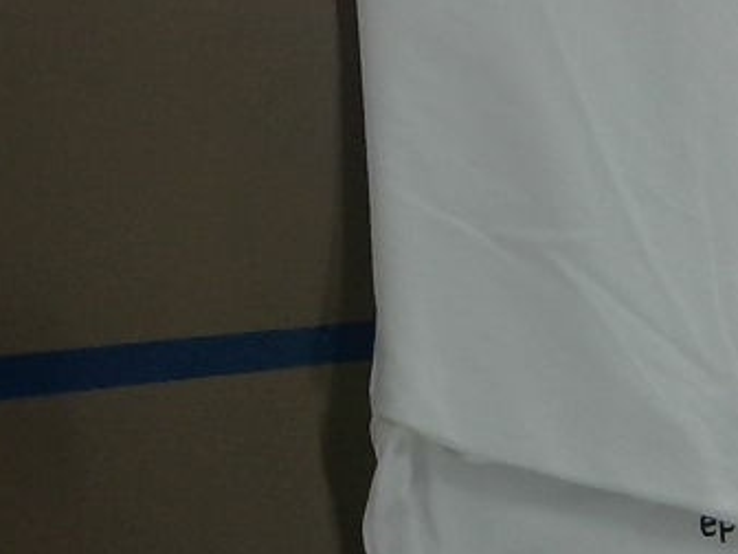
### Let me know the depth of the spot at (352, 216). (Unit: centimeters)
Around 27.3 centimeters.

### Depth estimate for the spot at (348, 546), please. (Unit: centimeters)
The spot at (348, 546) sits about 25.9 centimeters away.

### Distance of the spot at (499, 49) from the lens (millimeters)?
I'd estimate 297 millimeters.

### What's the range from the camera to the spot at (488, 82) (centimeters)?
Its depth is about 29.4 centimeters.

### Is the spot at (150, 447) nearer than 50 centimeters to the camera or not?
yes

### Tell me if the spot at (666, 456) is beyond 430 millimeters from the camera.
no

